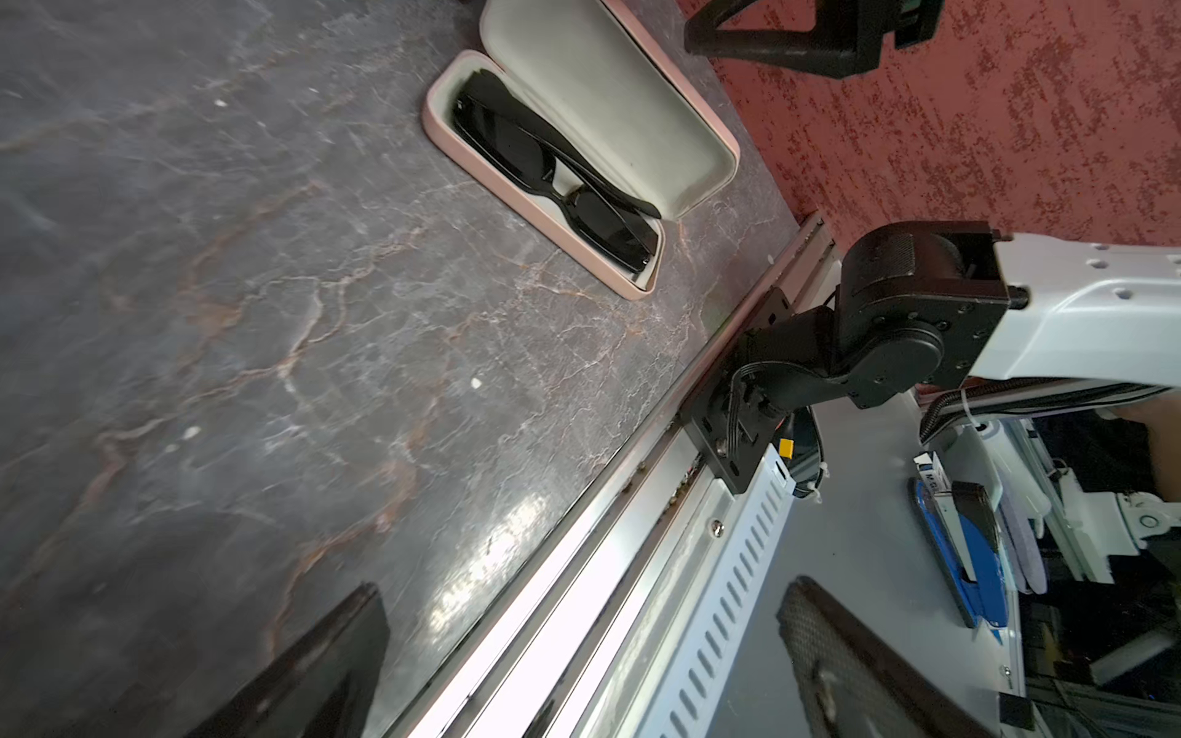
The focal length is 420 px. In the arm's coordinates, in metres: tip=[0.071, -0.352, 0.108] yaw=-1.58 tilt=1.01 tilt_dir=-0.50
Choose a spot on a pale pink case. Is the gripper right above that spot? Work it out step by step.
Pale pink case: at (580, 63)
Going straight down, the gripper lands at: (440, 574)
Offset right in the image: about 0.036 m
Offset up in the image: about 0.264 m
Image right, in the arm's axes = (cos(yaw), sin(yaw)) = (cos(-1.58), sin(-1.58)) = (-0.009, -1.000)
Image up, in the arm's axes = (-sin(yaw), cos(yaw)) = (1.000, -0.009)
Move = offset right * image right + offset up * image up = 0.036 * (-0.009, -1.000) + 0.264 * (1.000, -0.009) = (0.264, -0.038) m
Target = tip + move = (0.071, -0.352) + (0.264, -0.038) = (0.335, -0.390) m
Length of the move = sqrt(0.264^2 + (-0.038)^2) = 0.267 m
Lined up (within 0.02 m)? 0.267 >= 0.02, so no
